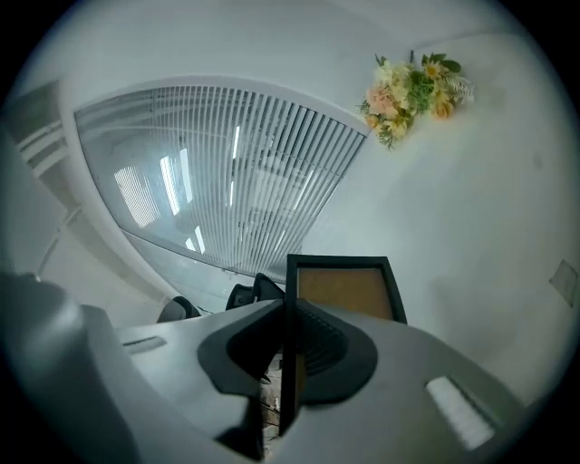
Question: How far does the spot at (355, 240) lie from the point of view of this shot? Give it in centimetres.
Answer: 28.6 cm

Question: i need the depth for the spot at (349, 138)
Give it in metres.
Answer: 0.355 m

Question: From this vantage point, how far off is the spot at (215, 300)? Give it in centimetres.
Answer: 201.7 cm

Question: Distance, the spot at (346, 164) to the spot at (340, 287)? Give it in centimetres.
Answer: 43.6 cm

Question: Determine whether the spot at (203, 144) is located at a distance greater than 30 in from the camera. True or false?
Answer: false

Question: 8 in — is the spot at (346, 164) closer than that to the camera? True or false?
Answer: false

